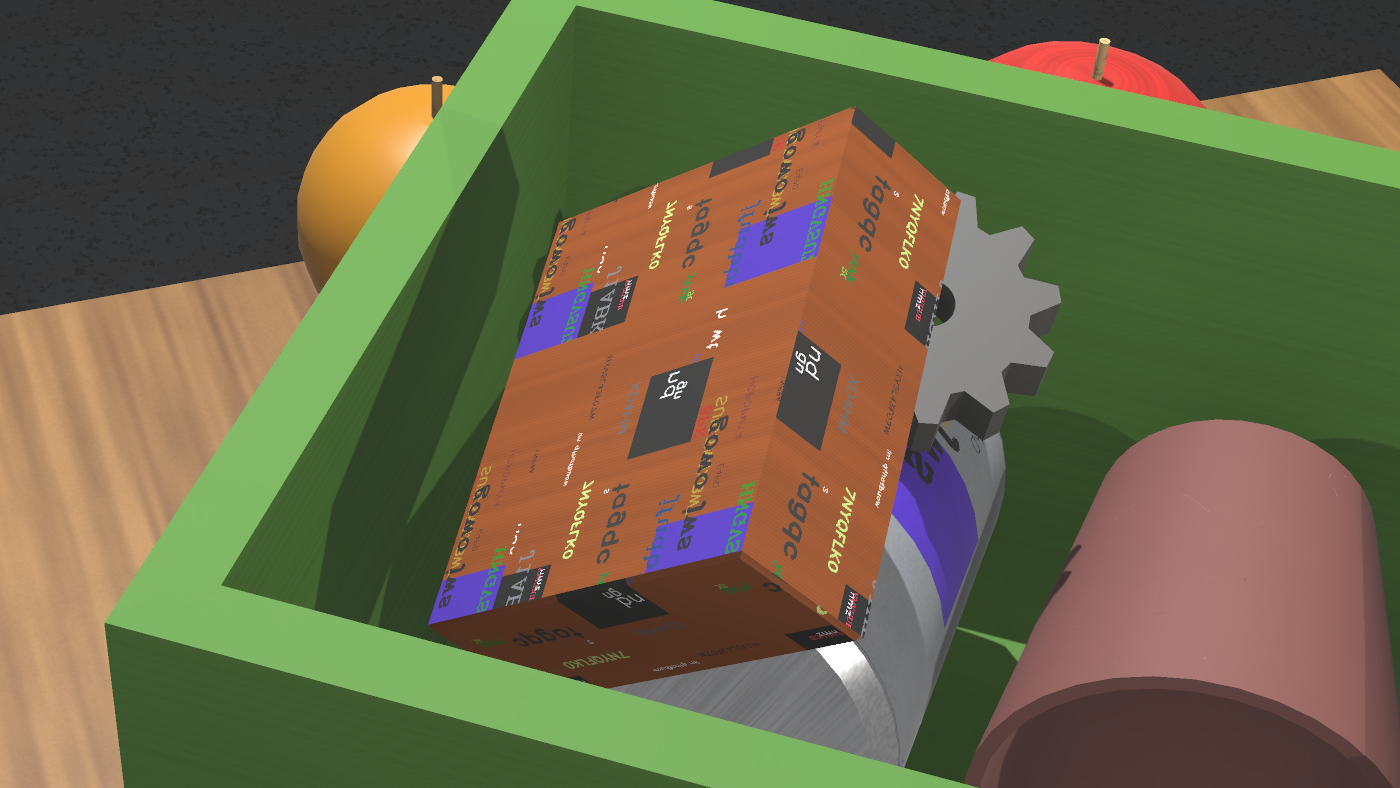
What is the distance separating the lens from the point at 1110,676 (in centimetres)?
42.0

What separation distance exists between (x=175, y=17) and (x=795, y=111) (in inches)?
72.08

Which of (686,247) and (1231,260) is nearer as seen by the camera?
(686,247)

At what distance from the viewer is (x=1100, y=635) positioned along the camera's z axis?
1.420 feet

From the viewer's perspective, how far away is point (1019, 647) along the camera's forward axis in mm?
528

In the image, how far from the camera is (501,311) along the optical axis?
1.615 feet

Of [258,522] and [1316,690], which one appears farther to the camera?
[1316,690]

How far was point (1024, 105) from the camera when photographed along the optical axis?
478 millimetres

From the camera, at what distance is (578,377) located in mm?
401

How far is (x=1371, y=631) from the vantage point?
0.448 meters

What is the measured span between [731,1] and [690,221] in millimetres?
1956

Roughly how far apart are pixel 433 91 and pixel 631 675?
208mm

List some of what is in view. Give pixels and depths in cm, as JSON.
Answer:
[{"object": "box", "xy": [707, 416], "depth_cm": 36.9}]

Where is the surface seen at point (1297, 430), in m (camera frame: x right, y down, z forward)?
(0.126, 0.008, 0.509)

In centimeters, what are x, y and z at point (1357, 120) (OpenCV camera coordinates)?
(19.1, -7.9, 70.0)

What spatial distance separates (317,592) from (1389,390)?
22.7cm

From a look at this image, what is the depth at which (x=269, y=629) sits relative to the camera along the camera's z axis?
1.172 ft

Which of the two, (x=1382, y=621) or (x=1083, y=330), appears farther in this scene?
(x=1083, y=330)
